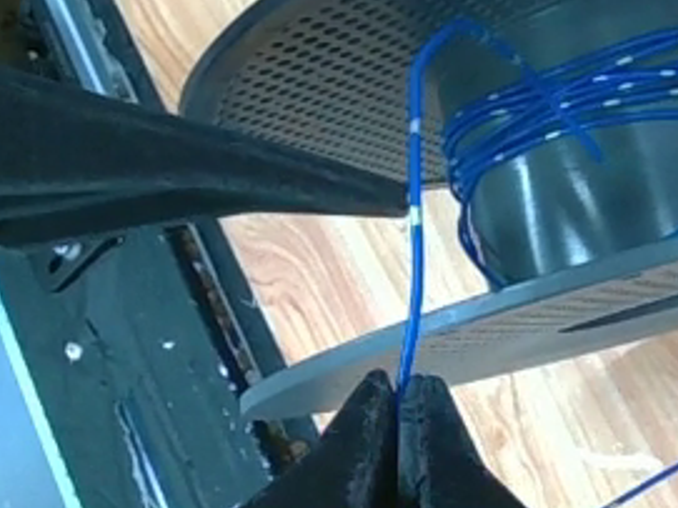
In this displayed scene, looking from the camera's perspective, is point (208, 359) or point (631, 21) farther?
point (208, 359)

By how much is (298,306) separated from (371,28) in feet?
0.856

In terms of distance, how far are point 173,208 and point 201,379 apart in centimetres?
29.6

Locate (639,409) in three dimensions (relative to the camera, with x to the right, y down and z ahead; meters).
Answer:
(0.101, 0.052, 0.352)

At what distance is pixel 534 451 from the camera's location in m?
0.377

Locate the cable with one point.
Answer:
(414,269)

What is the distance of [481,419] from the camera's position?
0.391 m

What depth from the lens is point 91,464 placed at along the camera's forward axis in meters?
0.526

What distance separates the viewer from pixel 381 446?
0.114 meters

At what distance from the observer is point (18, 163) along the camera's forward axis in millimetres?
149

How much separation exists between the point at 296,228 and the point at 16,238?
25.2cm

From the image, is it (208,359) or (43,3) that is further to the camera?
(43,3)

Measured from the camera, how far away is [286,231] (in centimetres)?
45.2

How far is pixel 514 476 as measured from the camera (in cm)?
38.2

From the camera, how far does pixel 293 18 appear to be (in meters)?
0.186

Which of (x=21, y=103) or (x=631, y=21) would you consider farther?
(x=631, y=21)

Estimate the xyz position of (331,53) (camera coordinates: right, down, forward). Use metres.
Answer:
(-0.001, -0.037, 0.201)

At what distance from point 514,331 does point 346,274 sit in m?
0.245
